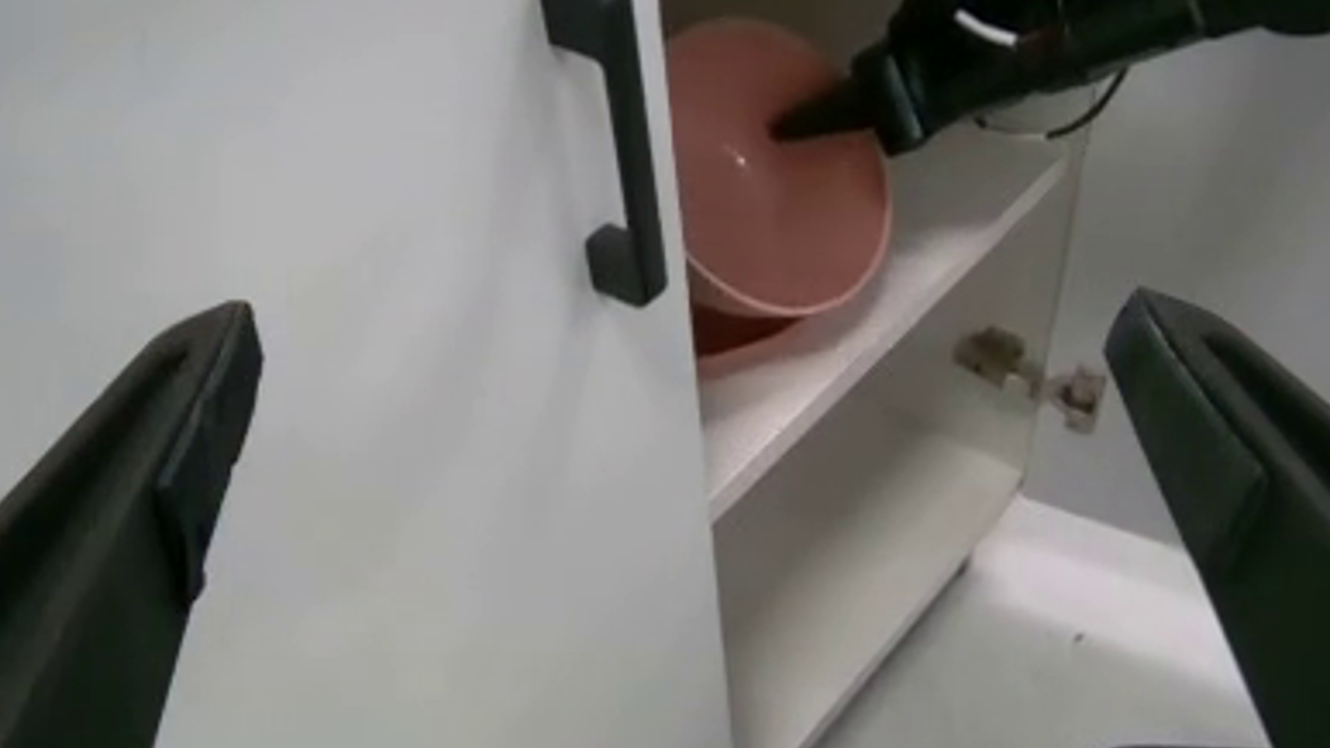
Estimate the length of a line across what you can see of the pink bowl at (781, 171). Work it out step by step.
Actual size ≈ 14.6 cm
Edges: (765, 24), (797, 316)
Size in pixels = √((797 − 765)² + (316 − 24)²) = 294 px
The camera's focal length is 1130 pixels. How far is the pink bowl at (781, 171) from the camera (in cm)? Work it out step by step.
Depth = focal length × actual size ÷ size in pixels = 1130 × 14.6 ÷ 294 = 56.1 cm
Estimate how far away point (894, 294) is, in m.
0.601
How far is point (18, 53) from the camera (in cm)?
19.0
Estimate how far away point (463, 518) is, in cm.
33.6
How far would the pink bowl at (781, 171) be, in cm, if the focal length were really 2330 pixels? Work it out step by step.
Depth = focal length × actual size ÷ size in pixels = 2330 × 14.6 ÷ 294 = 115.7 cm
